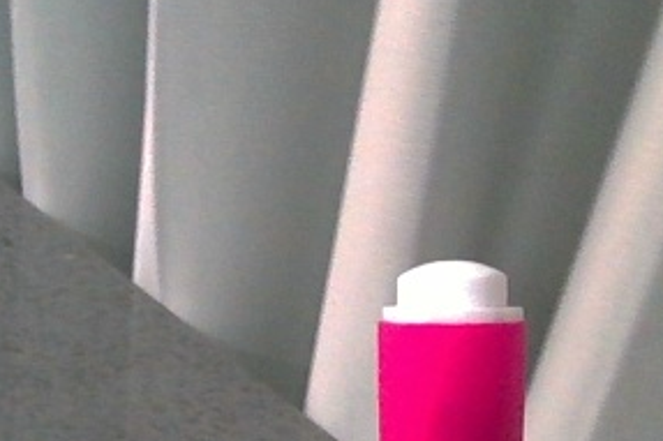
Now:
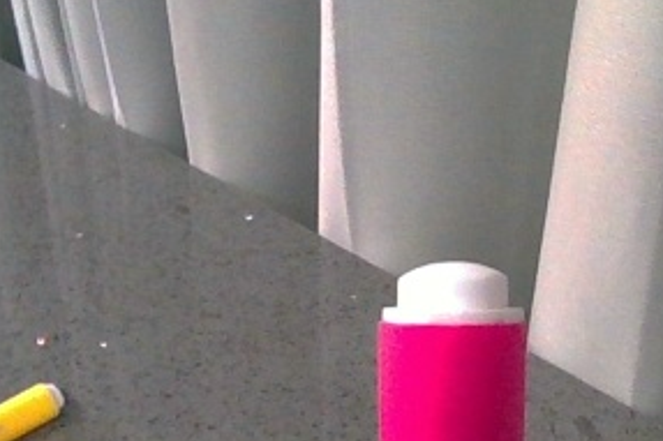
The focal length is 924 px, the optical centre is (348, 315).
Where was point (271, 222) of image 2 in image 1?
[89, 264]
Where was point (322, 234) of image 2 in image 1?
[135, 281]
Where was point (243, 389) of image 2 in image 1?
[26, 422]
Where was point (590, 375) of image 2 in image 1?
[347, 438]
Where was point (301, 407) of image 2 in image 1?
out of view
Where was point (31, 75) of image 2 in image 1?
out of view
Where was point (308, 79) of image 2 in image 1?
[136, 136]
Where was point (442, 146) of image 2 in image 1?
[242, 218]
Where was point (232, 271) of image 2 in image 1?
[40, 307]
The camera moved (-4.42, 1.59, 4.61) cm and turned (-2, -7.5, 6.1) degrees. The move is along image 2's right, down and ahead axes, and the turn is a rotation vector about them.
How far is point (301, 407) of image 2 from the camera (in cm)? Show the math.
Same point in image 1: out of view, so can't triangulate
Estimated depth ~ 41.0 cm
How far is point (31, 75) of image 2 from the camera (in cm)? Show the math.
Same point in image 1: out of view, so can't triangulate
Estimated depth ~ 73.9 cm
